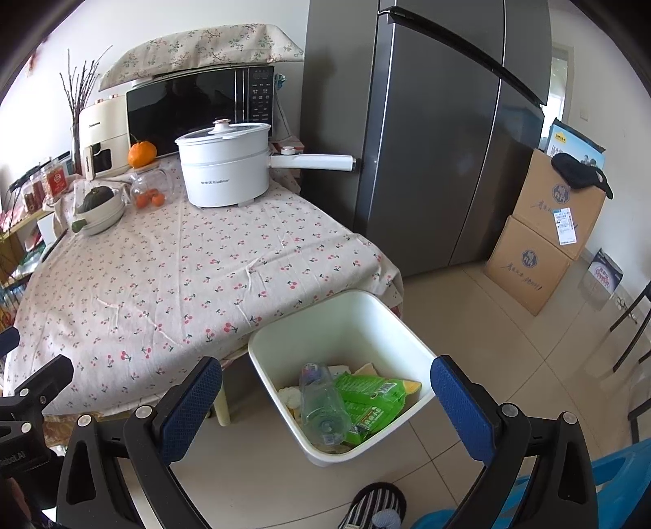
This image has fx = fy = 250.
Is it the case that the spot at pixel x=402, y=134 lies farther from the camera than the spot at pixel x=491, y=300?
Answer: no
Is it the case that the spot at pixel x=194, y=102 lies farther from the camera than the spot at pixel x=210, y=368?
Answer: yes
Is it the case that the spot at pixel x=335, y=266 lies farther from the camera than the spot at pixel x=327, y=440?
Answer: yes
